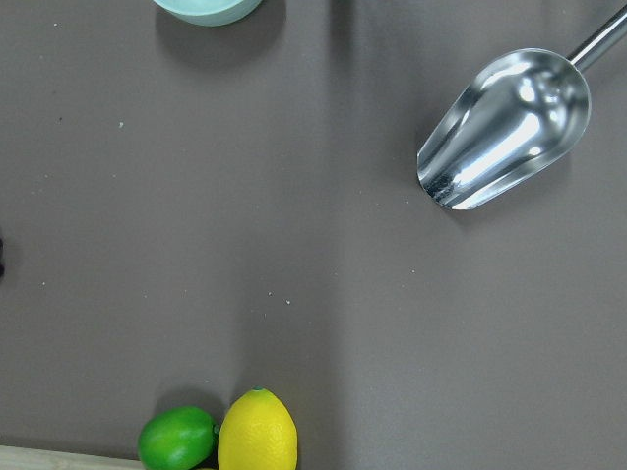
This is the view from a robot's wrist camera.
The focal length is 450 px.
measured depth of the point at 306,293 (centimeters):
43
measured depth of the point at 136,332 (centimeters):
44
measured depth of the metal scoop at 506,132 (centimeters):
39
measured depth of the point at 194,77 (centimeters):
46
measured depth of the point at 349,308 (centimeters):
42
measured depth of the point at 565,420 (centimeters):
39
